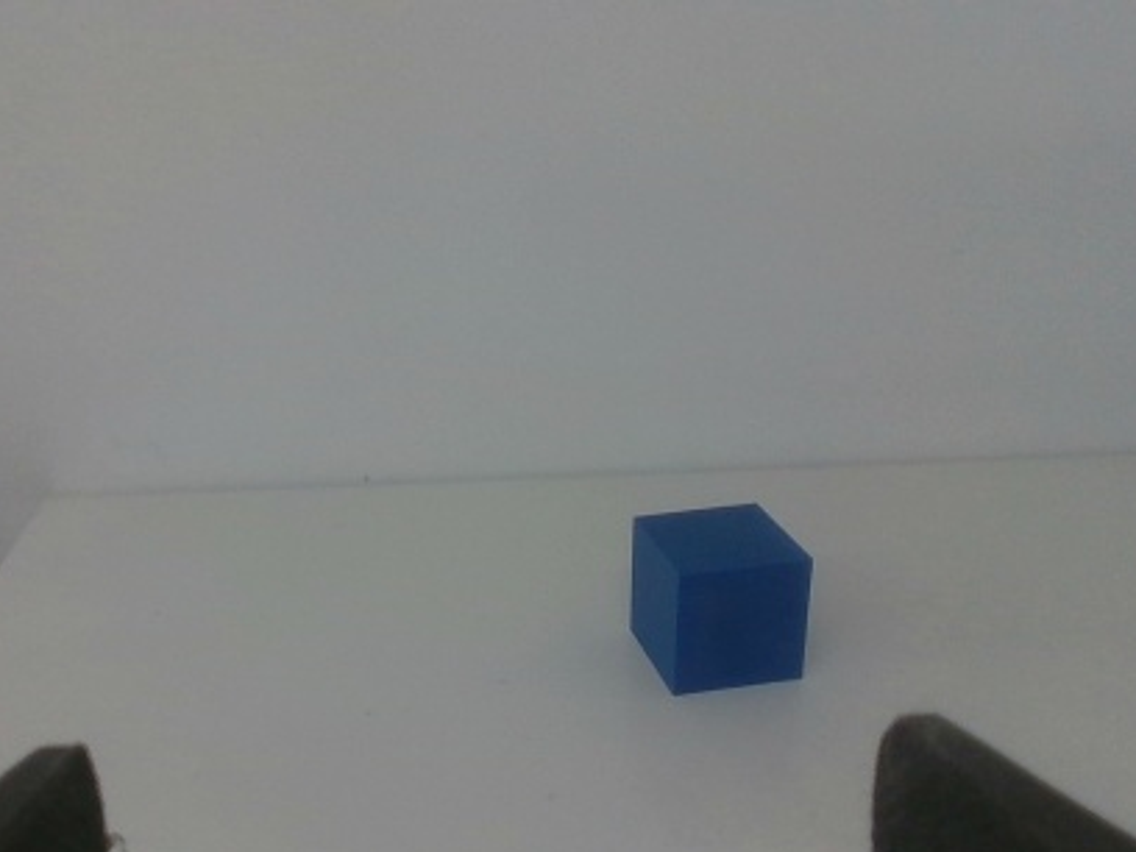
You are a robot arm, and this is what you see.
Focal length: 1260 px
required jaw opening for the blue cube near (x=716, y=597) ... 7 centimetres
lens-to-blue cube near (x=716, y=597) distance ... 45 centimetres
